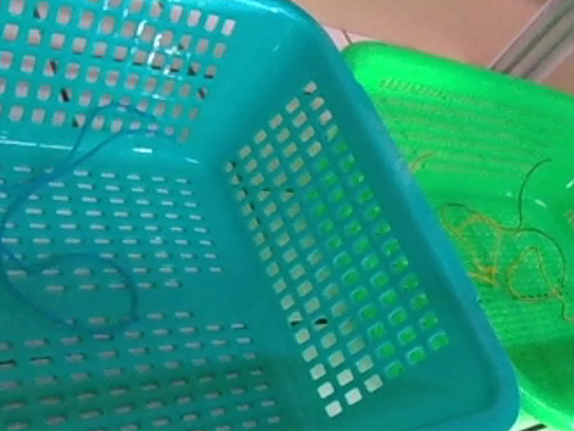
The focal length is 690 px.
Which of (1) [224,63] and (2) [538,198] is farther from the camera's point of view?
(2) [538,198]

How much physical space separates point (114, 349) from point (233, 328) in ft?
0.222

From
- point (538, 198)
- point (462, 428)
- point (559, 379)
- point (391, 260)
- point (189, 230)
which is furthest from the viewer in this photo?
point (538, 198)

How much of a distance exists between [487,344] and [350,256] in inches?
3.36

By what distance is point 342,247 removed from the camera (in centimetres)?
35.5

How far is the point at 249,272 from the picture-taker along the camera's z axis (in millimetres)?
390

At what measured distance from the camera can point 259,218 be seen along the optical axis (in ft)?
1.297

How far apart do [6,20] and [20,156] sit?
69 millimetres

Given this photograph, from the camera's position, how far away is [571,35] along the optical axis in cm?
75.6

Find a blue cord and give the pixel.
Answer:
(2, 251)

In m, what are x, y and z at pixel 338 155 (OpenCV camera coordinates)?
(0.027, -0.031, 0.366)

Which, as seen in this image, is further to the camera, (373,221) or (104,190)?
(104,190)

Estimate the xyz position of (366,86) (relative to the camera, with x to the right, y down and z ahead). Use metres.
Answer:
(0.050, -0.079, 0.441)

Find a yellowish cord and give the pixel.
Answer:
(503, 246)

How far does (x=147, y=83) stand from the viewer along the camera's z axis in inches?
15.03

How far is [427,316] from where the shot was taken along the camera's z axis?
31.6 centimetres

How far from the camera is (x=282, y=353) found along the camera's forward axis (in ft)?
1.196

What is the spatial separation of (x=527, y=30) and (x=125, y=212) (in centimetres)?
56.7

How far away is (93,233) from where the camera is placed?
0.355 m
